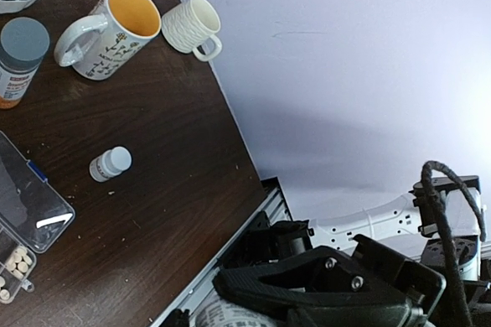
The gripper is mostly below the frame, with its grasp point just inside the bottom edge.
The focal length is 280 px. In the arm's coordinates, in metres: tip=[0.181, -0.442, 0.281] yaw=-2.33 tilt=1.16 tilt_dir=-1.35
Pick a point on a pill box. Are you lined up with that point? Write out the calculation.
Pill box: at (12, 210)
Spot straight below the gripper: (237, 323)
Offset right in the image ~ -0.053 m
Offset up in the image ~ 0.075 m
Image right, in the arm's axes = (cos(yaw), sin(yaw)) = (cos(-2.33), sin(-2.33)) = (-0.688, -0.725)
Image up, in the arm's axes = (-sin(yaw), cos(yaw)) = (0.725, -0.688)
Move = offset right * image right + offset up * image up = -0.053 * (-0.688, -0.725) + 0.075 * (0.725, -0.688) = (0.091, -0.013) m
Target = tip + move = (0.181, -0.442) + (0.091, -0.013) = (0.272, -0.455) m
Length of the move = sqrt(0.091**2 + (-0.013)**2) = 0.092 m
Lined up (within 0.02 m)? 0.092 >= 0.02, so no
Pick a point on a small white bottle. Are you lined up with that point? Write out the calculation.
Small white bottle: at (106, 166)
Spot straight below the gripper: (237, 323)
Offset right in the image ~ 0.038 m (measured in the arm's xy plane; from this camera angle, the point appears left of the landing spot)
Offset up in the image ~ 0.152 m
Image right, in the arm's axes = (cos(yaw), sin(yaw)) = (cos(-2.33), sin(-2.33)) = (-0.688, -0.725)
Image up, in the arm's axes = (-sin(yaw), cos(yaw)) = (0.725, -0.688)
Move = offset right * image right + offset up * image up = 0.038 * (-0.688, -0.725) + 0.152 * (0.725, -0.688) = (0.084, -0.132) m
Target = tip + move = (0.181, -0.442) + (0.084, -0.132) = (0.265, -0.574) m
Length of the move = sqrt(0.084**2 + (-0.132)**2) = 0.156 m
Lined up (within 0.02 m)? 0.156 >= 0.02, so no
